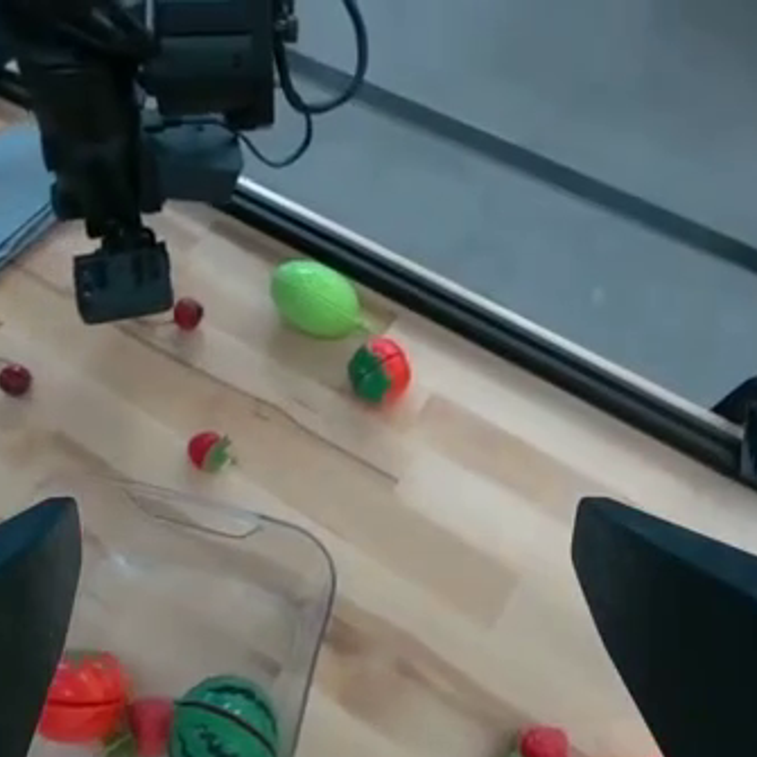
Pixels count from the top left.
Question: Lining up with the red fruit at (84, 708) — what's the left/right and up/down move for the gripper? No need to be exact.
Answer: Left by 0.11 metres / down by 0.23 metres

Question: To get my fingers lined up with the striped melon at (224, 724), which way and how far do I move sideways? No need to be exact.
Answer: Left by 0.04 metres

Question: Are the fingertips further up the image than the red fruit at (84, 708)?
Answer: Yes

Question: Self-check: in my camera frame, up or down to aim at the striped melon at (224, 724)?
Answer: Down

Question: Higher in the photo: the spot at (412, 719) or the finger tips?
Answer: The finger tips

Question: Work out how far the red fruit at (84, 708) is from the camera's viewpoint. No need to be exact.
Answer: 0.39 metres

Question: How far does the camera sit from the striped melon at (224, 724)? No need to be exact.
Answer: 0.37 metres

